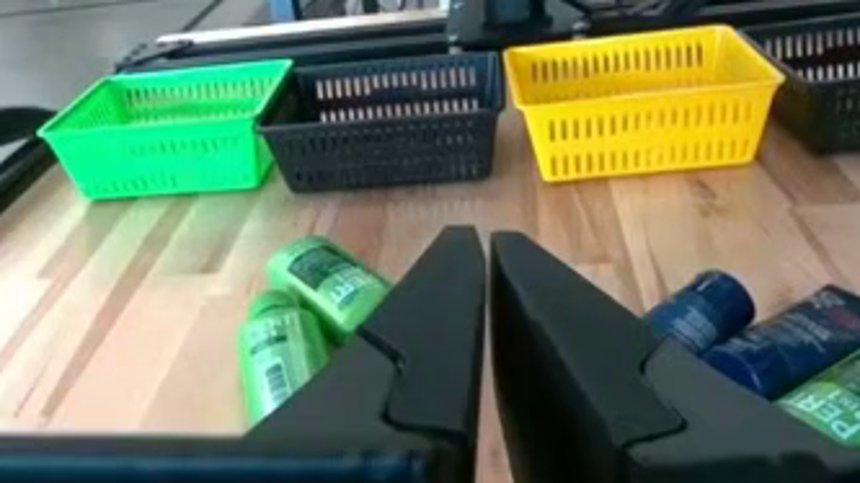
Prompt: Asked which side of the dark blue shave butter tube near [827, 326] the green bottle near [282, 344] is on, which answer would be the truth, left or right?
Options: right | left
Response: left

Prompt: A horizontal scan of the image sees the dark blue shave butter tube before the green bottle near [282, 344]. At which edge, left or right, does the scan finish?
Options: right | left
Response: left

